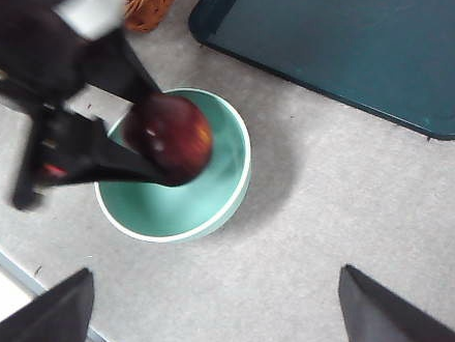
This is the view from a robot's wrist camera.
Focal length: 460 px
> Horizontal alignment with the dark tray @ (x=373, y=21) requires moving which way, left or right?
right
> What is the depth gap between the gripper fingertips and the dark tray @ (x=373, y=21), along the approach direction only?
12.0in
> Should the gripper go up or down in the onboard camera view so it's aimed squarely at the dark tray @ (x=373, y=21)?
up
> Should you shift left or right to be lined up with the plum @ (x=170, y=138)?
left
